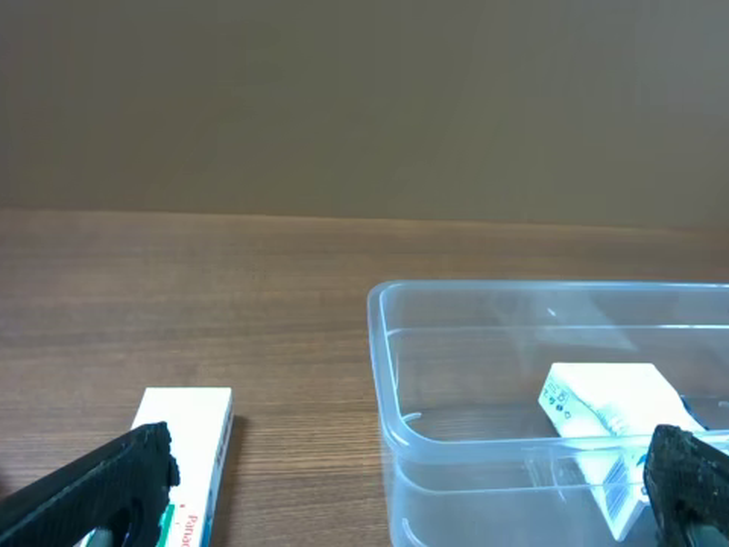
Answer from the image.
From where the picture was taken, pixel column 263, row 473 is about two hundred ninety-six millimetres away.
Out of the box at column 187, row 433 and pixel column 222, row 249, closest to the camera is the box at column 187, row 433.
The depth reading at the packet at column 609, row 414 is two hundred sixty-six millimetres.
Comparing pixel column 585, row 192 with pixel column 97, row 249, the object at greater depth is pixel column 585, row 192.
